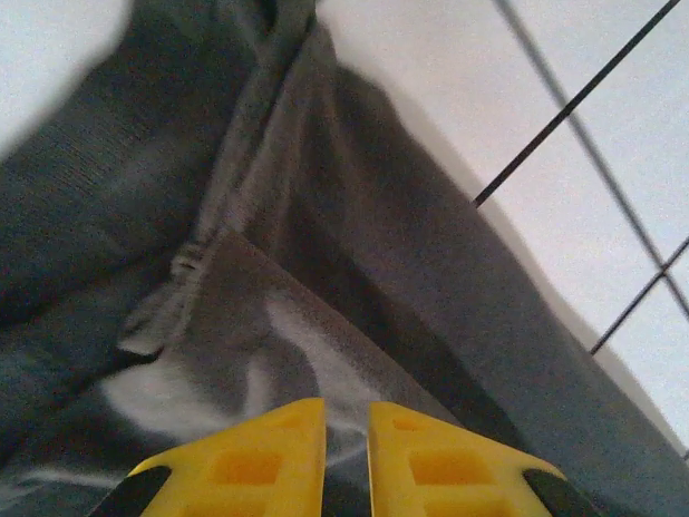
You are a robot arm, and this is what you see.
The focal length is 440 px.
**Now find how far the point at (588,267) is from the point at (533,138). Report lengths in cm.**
6.7cm.

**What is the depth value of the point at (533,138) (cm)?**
18.9cm.

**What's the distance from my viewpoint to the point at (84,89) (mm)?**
135mm.

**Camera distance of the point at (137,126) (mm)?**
139mm.

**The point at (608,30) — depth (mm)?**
194mm.

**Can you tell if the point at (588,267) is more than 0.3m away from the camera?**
No.

